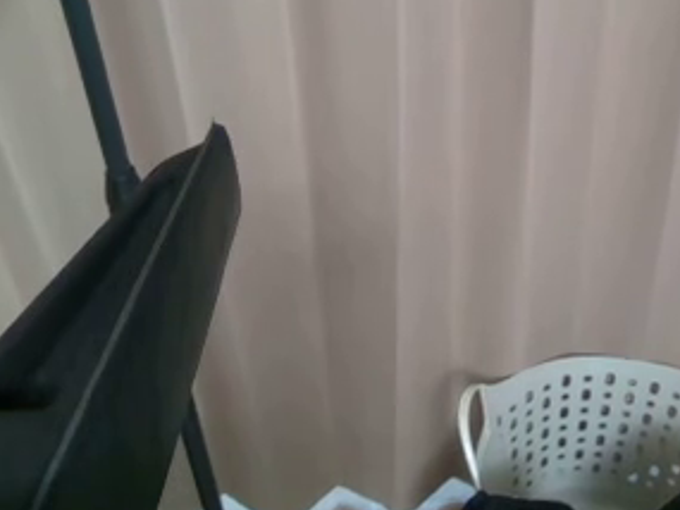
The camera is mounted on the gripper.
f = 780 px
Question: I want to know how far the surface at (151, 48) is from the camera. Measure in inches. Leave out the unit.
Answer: 32.4

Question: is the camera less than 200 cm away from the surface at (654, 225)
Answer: yep

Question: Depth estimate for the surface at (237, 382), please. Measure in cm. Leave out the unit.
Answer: 112.1

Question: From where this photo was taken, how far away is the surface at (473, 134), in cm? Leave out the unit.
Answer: 90.7

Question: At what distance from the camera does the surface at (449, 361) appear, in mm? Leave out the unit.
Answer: 1170

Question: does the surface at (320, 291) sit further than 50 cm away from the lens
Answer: yep

